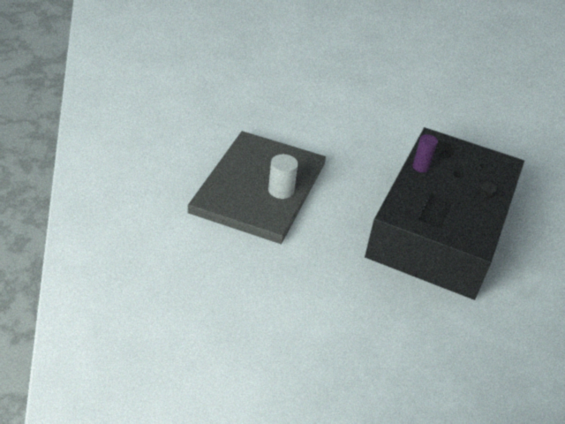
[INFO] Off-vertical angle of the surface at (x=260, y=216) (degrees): 90
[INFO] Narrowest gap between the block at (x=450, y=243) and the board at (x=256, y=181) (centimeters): 8.1
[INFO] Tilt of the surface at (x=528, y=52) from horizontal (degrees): 0
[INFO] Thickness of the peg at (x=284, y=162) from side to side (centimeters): 2.7
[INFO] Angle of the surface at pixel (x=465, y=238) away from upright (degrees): 90
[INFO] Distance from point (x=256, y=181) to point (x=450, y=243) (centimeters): 21.9
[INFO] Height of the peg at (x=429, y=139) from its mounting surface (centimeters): 3.5
